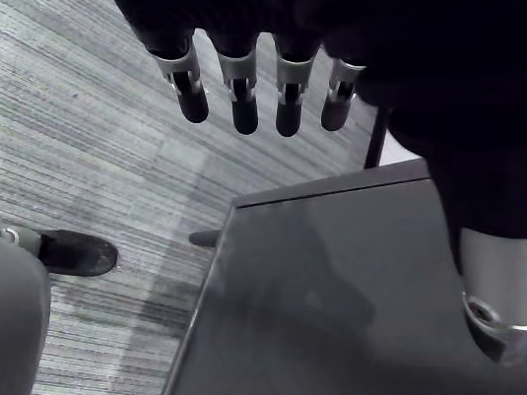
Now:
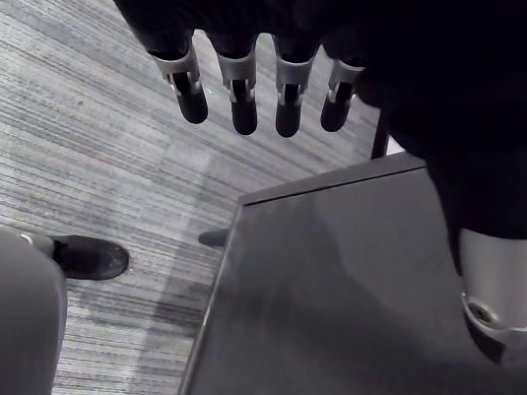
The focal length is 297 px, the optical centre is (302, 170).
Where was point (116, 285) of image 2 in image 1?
[103, 282]
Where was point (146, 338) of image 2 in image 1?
[131, 337]
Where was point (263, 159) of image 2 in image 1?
[258, 160]
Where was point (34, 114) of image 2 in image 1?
[27, 105]
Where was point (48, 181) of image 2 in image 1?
[38, 174]
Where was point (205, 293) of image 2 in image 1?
[193, 293]
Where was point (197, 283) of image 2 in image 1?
[186, 283]
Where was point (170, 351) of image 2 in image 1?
[155, 351]
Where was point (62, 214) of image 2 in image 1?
[51, 208]
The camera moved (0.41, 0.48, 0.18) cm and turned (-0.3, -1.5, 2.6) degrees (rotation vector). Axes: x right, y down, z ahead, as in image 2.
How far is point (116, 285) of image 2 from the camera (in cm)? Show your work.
Same point in image 1: (103, 282)
Lens distortion: small
Without the rotation = (103, 282) rotated by (0.3, 1.5, -2.6) degrees = (120, 287)
Disparity in x = 120 − 116 = 4 px, too small to triangulate
Depth ≈ 51.7 cm
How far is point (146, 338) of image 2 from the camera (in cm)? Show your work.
Same point in image 1: (131, 337)
Lens distortion: small
Without the rotation = (131, 337) rotated by (0.3, 1.5, -2.6) degrees = (149, 340)
Disparity in x = 149 − 146 = 3 px, too small to triangulate
Depth ≈ 53.0 cm
